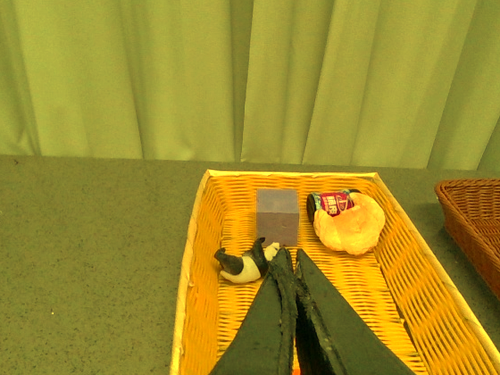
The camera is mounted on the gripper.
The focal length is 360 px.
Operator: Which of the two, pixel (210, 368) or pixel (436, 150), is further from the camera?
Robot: Pixel (436, 150) lies farther out.
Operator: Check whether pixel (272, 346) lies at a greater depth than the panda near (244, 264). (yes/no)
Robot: no
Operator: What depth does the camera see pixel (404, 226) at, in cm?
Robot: It's about 46.8 cm away.
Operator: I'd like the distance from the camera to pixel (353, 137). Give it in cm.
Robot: Around 70.0 cm.
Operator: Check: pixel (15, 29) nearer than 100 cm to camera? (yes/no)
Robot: yes
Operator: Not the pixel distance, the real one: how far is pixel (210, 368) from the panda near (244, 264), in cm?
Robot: Close to 12.6 cm.
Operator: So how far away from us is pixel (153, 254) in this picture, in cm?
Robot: Its depth is about 49.0 cm.
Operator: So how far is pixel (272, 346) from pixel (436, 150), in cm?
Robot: Straight line: 78.4 cm.
